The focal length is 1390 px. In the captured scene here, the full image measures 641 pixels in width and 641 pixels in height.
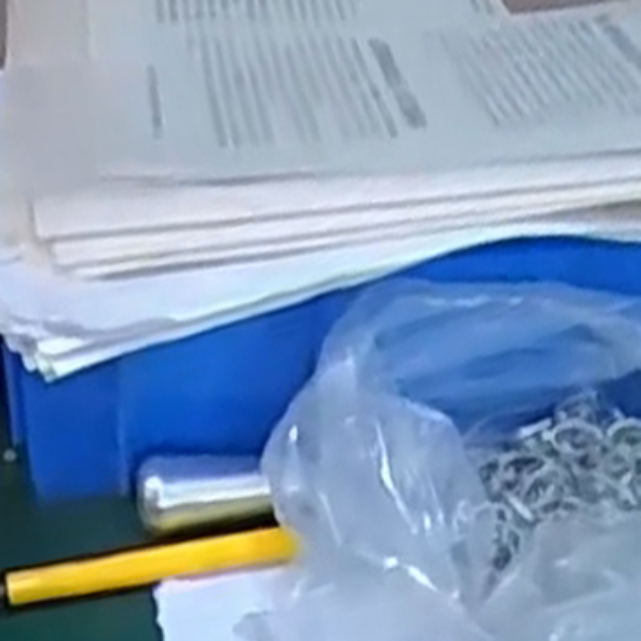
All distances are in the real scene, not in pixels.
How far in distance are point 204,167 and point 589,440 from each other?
0.13 metres

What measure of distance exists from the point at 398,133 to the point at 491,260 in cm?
4.2

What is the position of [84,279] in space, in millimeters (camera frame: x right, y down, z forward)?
(-56, -10, 343)

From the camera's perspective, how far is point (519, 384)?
397mm

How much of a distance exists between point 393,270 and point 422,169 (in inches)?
1.27

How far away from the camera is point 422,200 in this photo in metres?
0.36

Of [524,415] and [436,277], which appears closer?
[436,277]

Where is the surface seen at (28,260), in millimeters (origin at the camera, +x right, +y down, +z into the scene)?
(-70, -15, 348)

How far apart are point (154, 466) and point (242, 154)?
0.10 m

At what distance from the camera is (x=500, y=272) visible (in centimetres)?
37.2

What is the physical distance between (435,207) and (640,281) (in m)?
0.08

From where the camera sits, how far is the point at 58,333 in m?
0.33

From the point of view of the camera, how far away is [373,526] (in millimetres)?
344

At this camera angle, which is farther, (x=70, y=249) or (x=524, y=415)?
(x=524, y=415)

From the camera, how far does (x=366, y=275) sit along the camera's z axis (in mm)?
347

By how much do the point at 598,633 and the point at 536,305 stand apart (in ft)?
0.35

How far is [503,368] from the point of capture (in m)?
0.39

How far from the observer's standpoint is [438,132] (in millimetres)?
375

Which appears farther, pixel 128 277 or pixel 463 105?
pixel 463 105

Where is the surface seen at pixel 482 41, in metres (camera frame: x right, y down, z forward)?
(0.050, -0.087, 0.430)

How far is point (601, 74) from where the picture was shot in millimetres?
398
